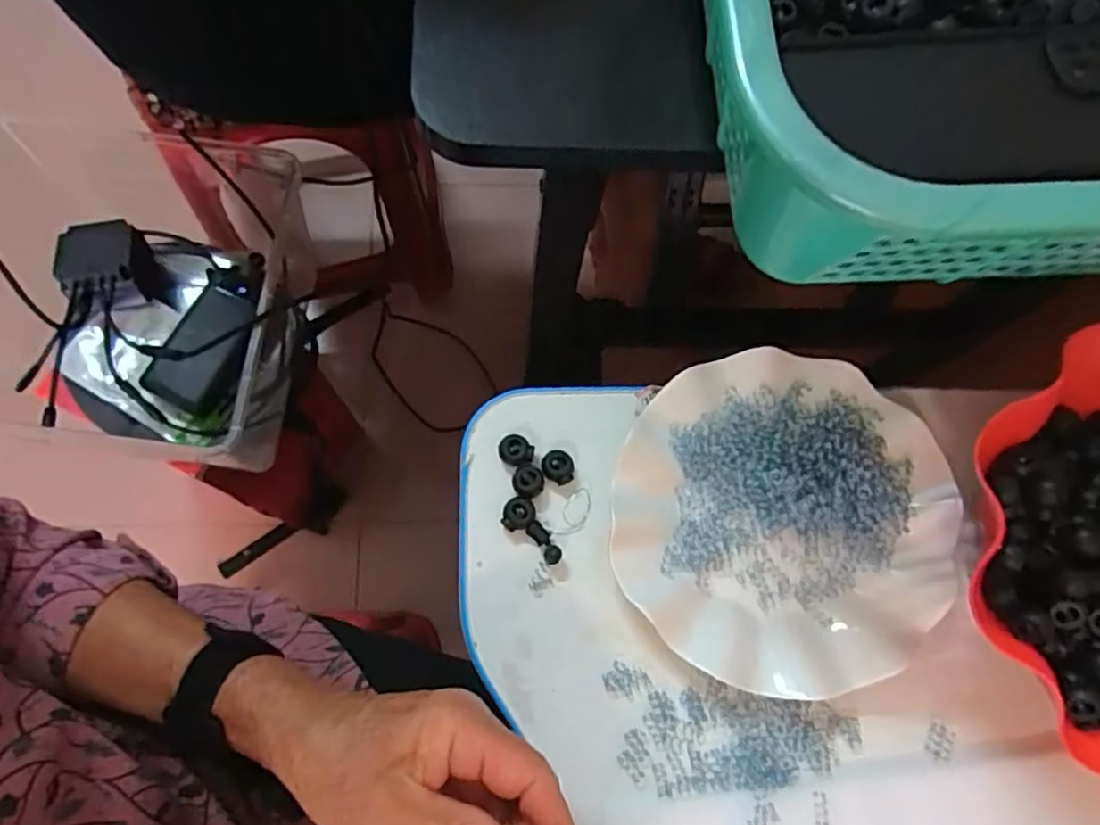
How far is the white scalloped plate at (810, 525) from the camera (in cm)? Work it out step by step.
Edge pixels: (610, 525), (963, 525)
True size ≈ 19.4 cm
Size in the image = 963 − 610 = 353 px
Focal length ≈ 650 px
Distance from the camera = focal length × true size ÷ size in the image = 650 × 19.4 ÷ 353 = 35.7 cm
